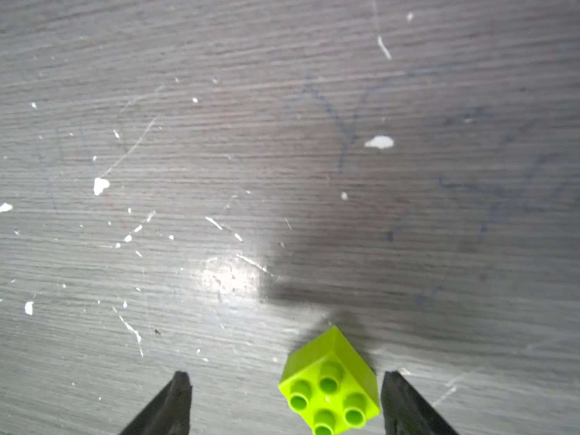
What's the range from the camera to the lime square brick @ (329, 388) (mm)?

104

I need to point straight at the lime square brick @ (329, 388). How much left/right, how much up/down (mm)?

right by 14, down by 9

